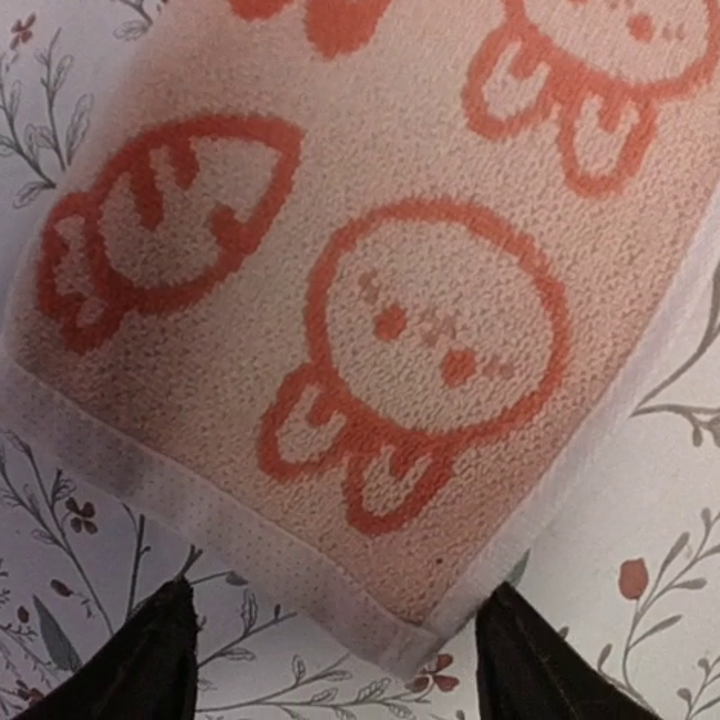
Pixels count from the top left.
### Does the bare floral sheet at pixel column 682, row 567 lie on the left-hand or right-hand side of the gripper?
Right

